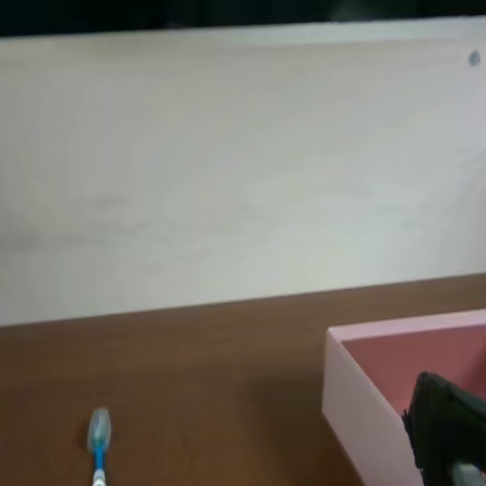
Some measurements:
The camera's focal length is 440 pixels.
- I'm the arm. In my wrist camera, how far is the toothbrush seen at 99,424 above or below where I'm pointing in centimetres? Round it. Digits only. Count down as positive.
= 25
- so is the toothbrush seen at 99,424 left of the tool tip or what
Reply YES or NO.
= YES.
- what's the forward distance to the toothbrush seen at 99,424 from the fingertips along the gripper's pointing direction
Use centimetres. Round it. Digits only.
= 21
